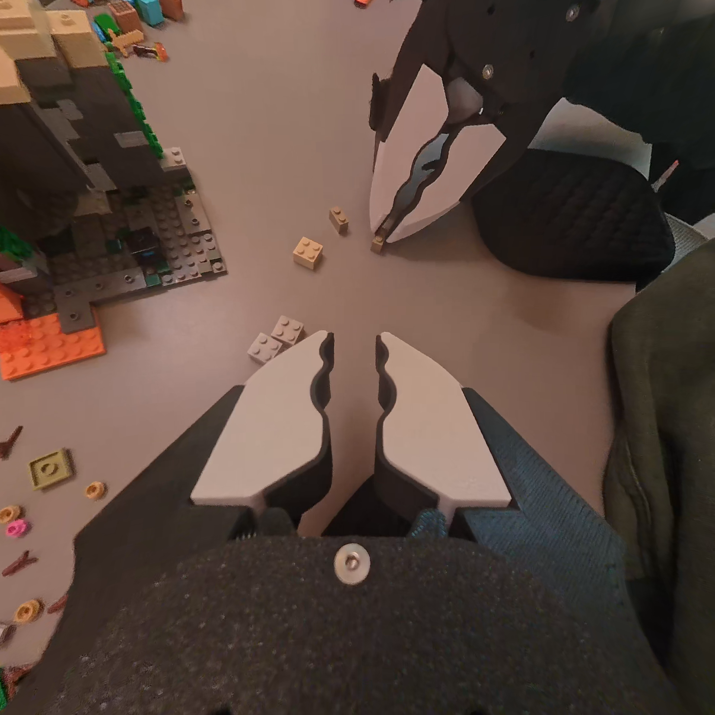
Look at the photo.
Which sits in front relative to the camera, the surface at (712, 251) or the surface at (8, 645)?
surface at (8, 645)
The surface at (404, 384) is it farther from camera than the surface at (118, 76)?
no
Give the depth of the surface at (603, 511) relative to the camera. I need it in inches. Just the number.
7.9
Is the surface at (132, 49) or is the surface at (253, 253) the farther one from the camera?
surface at (132, 49)
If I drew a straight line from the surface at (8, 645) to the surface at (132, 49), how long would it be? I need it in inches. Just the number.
16.2
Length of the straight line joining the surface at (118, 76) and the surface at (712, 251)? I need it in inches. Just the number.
15.4
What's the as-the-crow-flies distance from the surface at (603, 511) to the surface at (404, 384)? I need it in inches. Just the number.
8.1
